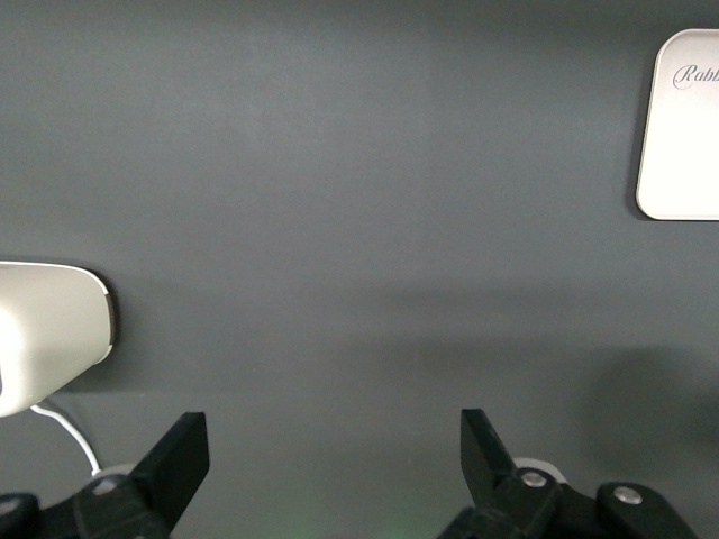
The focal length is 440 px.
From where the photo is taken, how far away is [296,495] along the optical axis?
0.648 m

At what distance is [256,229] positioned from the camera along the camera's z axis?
1.833 ft

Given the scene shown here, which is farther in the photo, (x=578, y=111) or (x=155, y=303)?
(x=155, y=303)

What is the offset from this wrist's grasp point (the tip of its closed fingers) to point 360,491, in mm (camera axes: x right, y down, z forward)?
(6, 262, 483)

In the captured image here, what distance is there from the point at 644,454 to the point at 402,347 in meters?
0.401

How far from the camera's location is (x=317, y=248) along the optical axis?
0.566 meters

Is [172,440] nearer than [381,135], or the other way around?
[172,440]

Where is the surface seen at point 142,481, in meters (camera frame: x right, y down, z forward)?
(-0.058, 0.054, 0.113)

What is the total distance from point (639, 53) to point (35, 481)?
1.002 meters

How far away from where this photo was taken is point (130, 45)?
19.99 inches

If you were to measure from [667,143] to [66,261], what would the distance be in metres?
0.781

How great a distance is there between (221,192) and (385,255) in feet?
0.732

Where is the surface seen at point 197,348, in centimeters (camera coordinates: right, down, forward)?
(-22.7, 10.2, 59.4)

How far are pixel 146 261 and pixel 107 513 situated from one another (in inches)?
20.77

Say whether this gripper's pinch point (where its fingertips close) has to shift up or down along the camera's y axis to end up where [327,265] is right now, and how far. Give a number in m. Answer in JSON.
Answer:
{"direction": "up", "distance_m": 0.074}

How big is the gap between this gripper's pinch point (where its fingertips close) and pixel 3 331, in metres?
0.411

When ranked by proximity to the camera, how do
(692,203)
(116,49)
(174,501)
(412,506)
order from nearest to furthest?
(174,501) → (116,49) → (692,203) → (412,506)

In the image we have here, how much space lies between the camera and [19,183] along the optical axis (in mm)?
540

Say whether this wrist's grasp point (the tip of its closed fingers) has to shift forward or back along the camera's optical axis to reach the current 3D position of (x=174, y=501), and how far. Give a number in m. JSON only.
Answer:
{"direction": "back", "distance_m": 0.038}

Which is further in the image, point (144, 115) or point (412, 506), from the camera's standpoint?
point (412, 506)

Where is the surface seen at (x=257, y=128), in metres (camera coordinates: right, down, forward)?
(-0.129, -0.178, 0.531)

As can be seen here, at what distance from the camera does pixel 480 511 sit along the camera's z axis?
0.089 meters

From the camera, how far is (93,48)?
508 mm

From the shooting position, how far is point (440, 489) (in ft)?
2.128

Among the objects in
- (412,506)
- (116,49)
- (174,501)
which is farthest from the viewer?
(412,506)

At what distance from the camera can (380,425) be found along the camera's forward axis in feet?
2.045

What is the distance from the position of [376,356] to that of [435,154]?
10.95 inches
